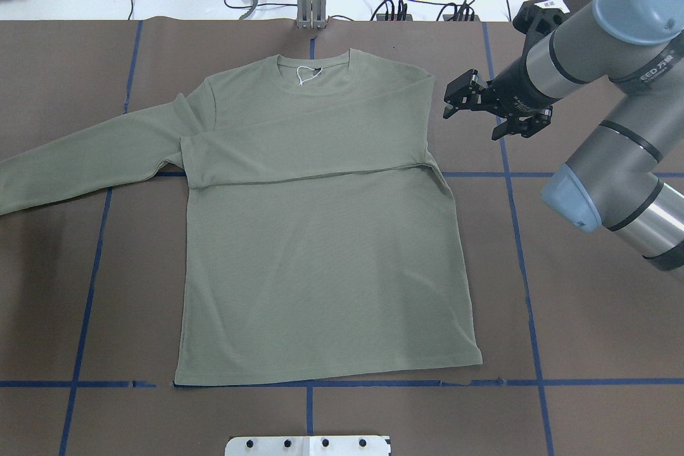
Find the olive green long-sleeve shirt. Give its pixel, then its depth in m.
(319, 242), 0.850 m
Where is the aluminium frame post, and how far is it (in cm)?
(311, 14), 99.2 cm
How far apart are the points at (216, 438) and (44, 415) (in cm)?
29.1
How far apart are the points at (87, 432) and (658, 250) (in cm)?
85.2
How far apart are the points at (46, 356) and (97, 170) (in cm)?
36.2
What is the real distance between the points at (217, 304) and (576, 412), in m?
0.643
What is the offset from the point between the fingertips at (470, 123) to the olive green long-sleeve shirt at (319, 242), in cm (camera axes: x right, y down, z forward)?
-24.6, 19.8, 13.0
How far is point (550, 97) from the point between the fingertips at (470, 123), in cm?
17.7
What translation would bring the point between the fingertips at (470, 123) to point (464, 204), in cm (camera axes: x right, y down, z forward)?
4.3, 12.4, 16.2
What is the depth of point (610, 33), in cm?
43.7
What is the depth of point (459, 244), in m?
0.842
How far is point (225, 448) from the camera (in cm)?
71.1
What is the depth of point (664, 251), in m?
0.478
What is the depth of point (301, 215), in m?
0.861
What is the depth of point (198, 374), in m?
0.755
